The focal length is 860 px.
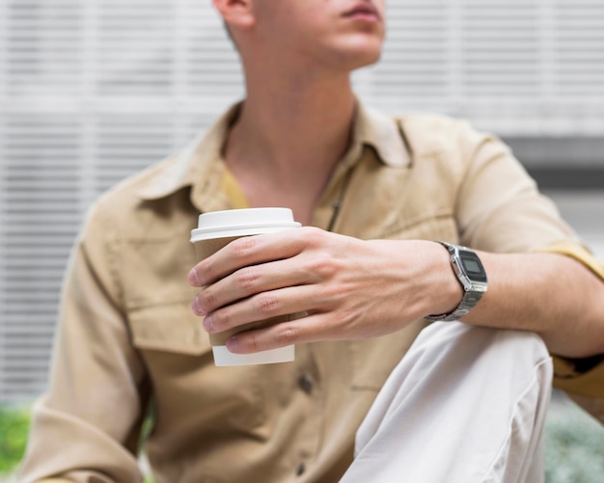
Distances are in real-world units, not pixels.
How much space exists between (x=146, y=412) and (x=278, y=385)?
0.40 meters

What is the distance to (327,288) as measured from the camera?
1144 millimetres

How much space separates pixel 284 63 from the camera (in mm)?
1947

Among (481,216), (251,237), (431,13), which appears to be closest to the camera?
(251,237)

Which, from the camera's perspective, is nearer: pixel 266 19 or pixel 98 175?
pixel 266 19

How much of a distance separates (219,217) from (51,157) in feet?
11.5

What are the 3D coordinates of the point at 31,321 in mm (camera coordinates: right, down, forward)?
(-1364, 404, 4340)

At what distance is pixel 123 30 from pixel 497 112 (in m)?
1.95

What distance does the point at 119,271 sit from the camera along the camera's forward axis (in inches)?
76.6

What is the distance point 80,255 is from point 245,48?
0.62m

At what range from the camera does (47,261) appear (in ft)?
14.4

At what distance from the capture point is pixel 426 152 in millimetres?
1960

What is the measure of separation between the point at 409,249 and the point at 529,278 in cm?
28

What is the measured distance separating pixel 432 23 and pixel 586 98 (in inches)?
33.6

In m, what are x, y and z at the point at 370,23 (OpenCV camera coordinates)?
(0.14, -0.45, 1.79)

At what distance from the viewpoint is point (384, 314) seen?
3.99ft

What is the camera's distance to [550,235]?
66.6 inches

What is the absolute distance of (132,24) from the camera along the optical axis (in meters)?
4.45

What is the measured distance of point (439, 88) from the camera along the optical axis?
4375 mm

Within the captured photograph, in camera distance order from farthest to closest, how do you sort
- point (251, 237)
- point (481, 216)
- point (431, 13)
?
point (431, 13) → point (481, 216) → point (251, 237)

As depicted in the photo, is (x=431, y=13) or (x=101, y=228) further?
(x=431, y=13)

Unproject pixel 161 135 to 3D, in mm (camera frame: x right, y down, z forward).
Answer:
(-716, -541, 4391)
